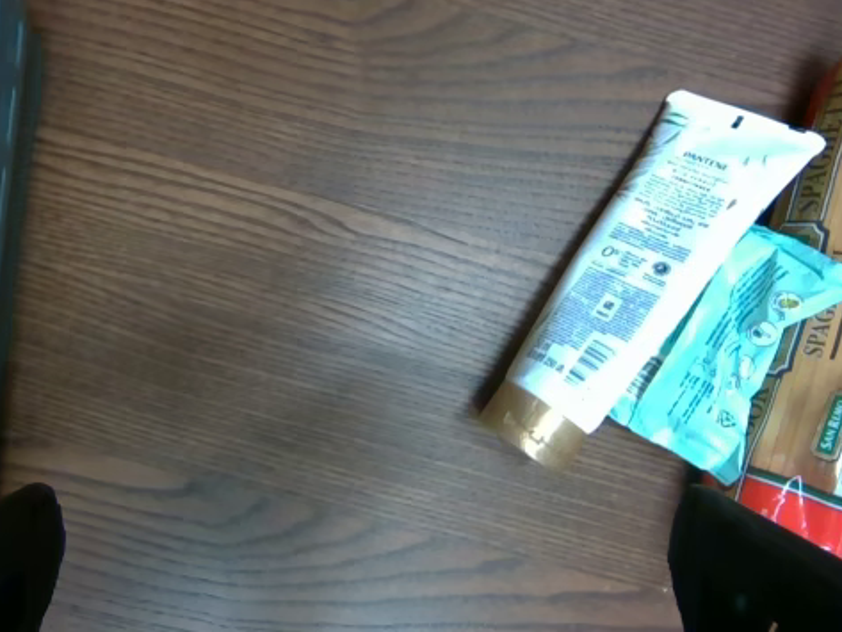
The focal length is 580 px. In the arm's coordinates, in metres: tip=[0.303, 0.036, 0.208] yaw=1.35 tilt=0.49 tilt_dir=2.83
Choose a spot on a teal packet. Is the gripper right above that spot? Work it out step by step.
Teal packet: pixel (778, 282)
Spot straight below the gripper: (334, 388)
Error right in the image ≈ 0.214 m
Error up in the image ≈ 0.057 m
Image right, in the arm's axes = (cos(yaw), sin(yaw)) = (cos(1.35), sin(1.35)) = (0.219, 0.976)
Image up, in the arm's axes = (-sin(yaw), cos(yaw)) = (-0.976, 0.219)
Move = error right × image right + error up × image up = 0.214 × (0.219, 0.976) + 0.057 × (-0.976, 0.219) = (-0.009, 0.221) m
Target = tip + move = (0.303, 0.036) + (-0.009, 0.221) = (0.294, 0.257) m
Distance to move = √((-0.009)² + 0.221²) = 0.221 m
Lined up (within 0.02 m)? 0.221 ≥ 0.02, so no
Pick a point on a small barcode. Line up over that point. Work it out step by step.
Small barcode: pixel (597, 353)
Spot straight below the gripper: (334, 388)
Error right in the image ≈ 0.122 m
Error up in the image ≈ 0.022 m
Image right, in the arm's axes = (cos(yaw), sin(yaw)) = (cos(1.35), sin(1.35)) = (0.219, 0.976)
Image up, in the arm's axes = (-sin(yaw), cos(yaw)) = (-0.976, 0.219)
Move = error right × image right + error up × image up = 0.122 × (0.219, 0.976) + 0.022 × (-0.976, 0.219) = (0.005, 0.124) m
Target = tip + move = (0.303, 0.036) + (0.005, 0.124) = (0.308, 0.160) m
Distance to move = √(0.005² + 0.124²) = 0.124 m
Already lined up (within 0.02 m)? 0.124 ≥ 0.02, so no
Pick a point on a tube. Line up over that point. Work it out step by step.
Tube: pixel (723, 157)
Spot straight below the gripper: (334, 388)
Error right in the image ≈ 0.192 m
Error up in the image ≈ 0.120 m
Image right, in the arm's axes = (cos(yaw), sin(yaw)) = (cos(1.35), sin(1.35)) = (0.219, 0.976)
Image up, in the arm's axes = (-sin(yaw), cos(yaw)) = (-0.976, 0.219)
Move = error right × image right + error up × image up = 0.192 × (0.219, 0.976) + 0.120 × (-0.976, 0.219) = (-0.075, 0.214) m
Target = tip + move = (0.303, 0.036) + (-0.075, 0.214) = (0.228, 0.250) m
Distance to move = √((-0.075)² + 0.214²) = 0.227 m
Already lined up (within 0.02 m)? 0.227 ≥ 0.02, so no
